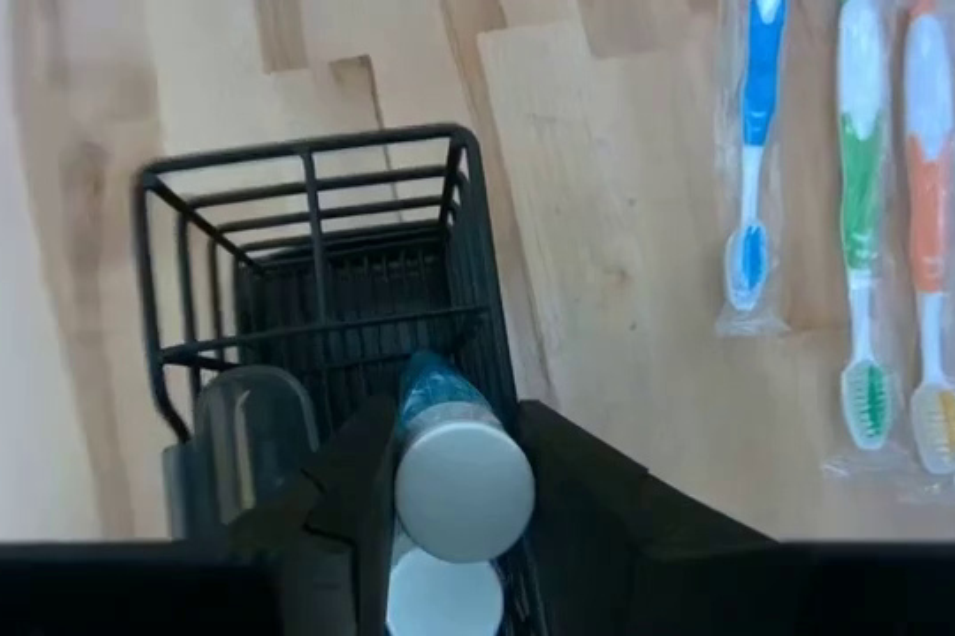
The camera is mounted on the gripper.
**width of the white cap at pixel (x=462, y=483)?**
2.0 centimetres

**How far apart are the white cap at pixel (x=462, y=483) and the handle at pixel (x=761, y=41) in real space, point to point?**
24.7 centimetres

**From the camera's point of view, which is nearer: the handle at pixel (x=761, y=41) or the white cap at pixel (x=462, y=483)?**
the white cap

